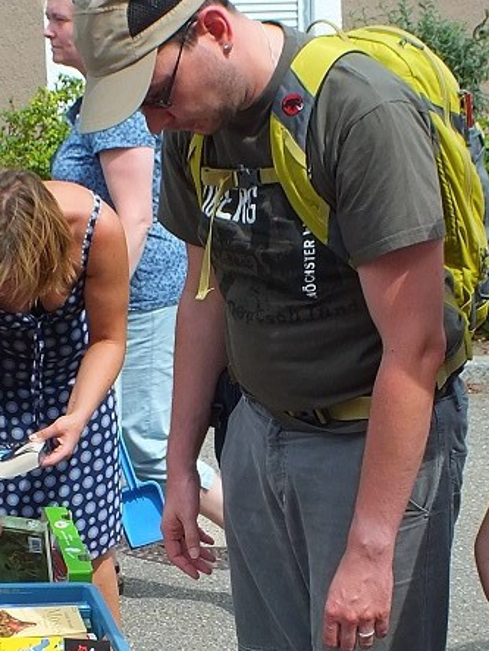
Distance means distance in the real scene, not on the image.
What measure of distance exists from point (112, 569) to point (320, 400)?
169cm

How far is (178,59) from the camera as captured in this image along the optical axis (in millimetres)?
2414

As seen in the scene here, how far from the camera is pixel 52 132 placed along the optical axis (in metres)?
8.47

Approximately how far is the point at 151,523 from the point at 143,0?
275cm

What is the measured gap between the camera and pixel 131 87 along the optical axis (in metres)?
2.37

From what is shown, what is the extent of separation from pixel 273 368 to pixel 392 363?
289 millimetres

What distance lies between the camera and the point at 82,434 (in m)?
4.00

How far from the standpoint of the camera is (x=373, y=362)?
2.55 metres

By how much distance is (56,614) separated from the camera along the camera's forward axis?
3.24 m

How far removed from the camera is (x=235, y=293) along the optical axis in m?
2.65

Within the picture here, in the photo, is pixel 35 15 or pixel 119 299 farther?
pixel 35 15

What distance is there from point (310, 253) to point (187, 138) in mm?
381

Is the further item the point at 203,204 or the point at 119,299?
the point at 119,299

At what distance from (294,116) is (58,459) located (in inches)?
66.9

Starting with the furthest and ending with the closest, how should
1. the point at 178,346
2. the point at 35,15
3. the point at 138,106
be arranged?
the point at 35,15 > the point at 178,346 > the point at 138,106

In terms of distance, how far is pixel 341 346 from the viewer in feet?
8.39

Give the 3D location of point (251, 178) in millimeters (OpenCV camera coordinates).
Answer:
(12, -229, 2509)

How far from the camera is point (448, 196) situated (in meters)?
2.51

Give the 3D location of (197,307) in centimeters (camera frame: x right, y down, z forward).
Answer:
(-9, -3, 299)

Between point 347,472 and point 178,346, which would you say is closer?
point 347,472

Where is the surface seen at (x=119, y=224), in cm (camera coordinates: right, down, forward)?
(-31, -25, 394)

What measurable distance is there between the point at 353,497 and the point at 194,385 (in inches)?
22.7

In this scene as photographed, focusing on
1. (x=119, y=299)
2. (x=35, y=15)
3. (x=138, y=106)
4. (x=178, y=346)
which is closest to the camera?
(x=138, y=106)
